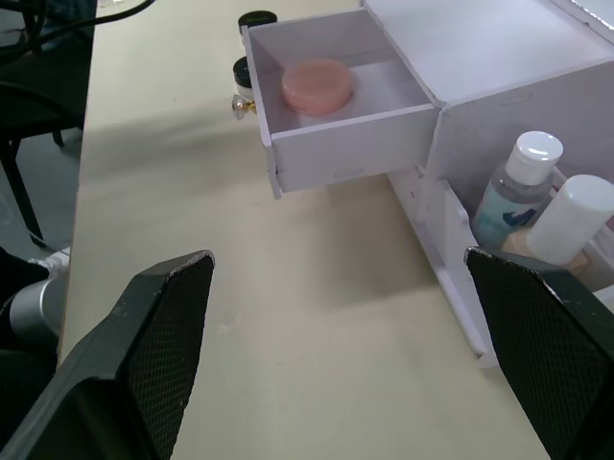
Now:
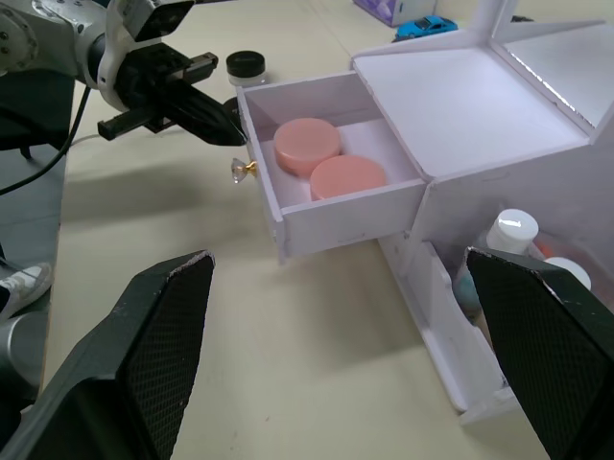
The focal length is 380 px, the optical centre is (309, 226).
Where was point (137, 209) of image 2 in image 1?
[152, 168]
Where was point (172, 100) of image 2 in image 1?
moved
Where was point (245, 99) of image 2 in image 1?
[249, 37]
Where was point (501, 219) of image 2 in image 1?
[521, 143]
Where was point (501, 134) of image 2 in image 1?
[522, 57]
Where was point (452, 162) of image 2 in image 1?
[466, 87]
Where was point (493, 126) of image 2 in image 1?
[514, 50]
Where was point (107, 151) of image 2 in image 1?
[123, 115]
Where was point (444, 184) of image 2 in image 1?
[458, 109]
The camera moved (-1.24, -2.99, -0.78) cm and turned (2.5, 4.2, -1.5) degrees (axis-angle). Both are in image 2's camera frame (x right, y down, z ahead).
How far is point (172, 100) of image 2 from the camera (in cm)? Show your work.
In image 1: it moved, so can't triangulate
Estimated depth ≈ 29.6 cm
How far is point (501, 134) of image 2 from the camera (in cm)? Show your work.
In image 1: (522, 57)
Lens distortion: small
Corrected for the turn = (522, 57) rotated by (-2.5, -4.2, 1.5) degrees = (487, 87)
Disparity in y = 87 - 134 = -47 px
Pixels from centre = 87 - 226 = -139 px
Depth = (focal length × move down - pixels from centre × move ahead) / disparity = (380 × (-2.99) - (-139) × (-0.78)) / (-47) = (-1136.2 - 108.42) / (-47) = -1244.62 / (-47) = 26.5 cm
